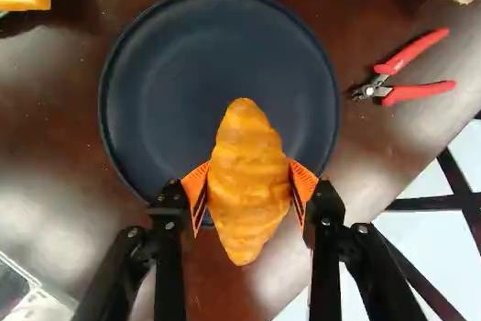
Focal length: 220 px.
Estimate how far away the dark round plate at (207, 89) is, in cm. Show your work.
Real span ≈ 25.3 cm
Opposite edges: (99, 106), (330, 70)
Span in pixels = sqrt((330 - 99)^2 + (106 - 70)^2) = 234 px
Distance = focal length * real span / span in pixels = 220 * 25.3 / 234 = 23.8 cm
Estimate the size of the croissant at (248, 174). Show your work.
Real span ≈ 13.2 cm
Opposite edges: (245, 98), (252, 260)
Span in pixels = sqrt((252 - 245)^2 + (260 - 98)^2) = 162 px
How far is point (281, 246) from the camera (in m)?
0.29
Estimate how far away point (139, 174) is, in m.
0.25
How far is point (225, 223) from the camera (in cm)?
16.1
